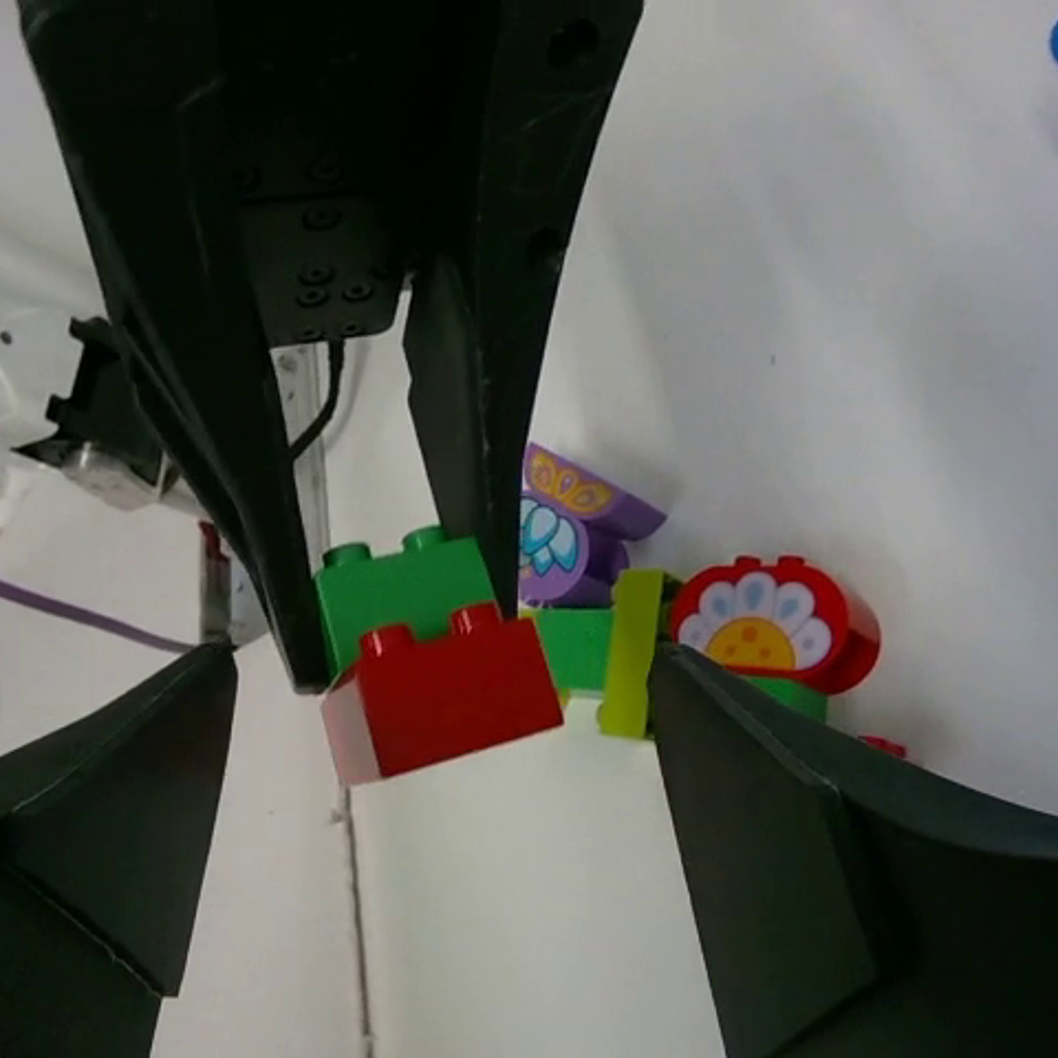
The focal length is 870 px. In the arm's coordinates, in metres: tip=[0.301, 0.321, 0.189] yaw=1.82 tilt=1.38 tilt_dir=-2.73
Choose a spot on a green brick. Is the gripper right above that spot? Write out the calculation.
Green brick: pixel (415, 585)
Spot straight below the gripper: (442, 665)
Offset right in the image ≈ -0.006 m
Offset up in the image ≈ 0.017 m
Image right, in the arm's axes = (cos(yaw), sin(yaw)) = (cos(1.82), sin(1.82)) = (-0.247, 0.969)
Image up, in the arm's axes = (-sin(yaw), cos(yaw)) = (-0.969, -0.247)
Move = offset right × image right + offset up × image up = -0.006 × (-0.247, 0.969) + 0.017 × (-0.969, -0.247) = (-0.015, -0.010) m
Target = tip + move = (0.301, 0.321) + (-0.015, -0.010) = (0.286, 0.311) m
Distance to move = √((-0.015)² + (-0.010)²) = 0.018 m
Lined up (within 0.02 m)? 0.018 < 0.02, so yes
